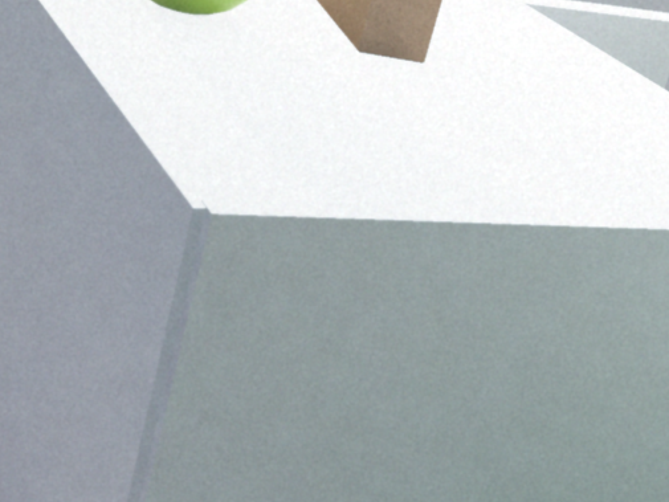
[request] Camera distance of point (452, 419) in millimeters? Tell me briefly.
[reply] I'd estimate 394mm.
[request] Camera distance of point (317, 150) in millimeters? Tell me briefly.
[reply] I'd estimate 381mm.
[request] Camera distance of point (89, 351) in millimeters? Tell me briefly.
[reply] I'd estimate 390mm.
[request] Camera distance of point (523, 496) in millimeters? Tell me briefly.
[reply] I'd estimate 428mm.
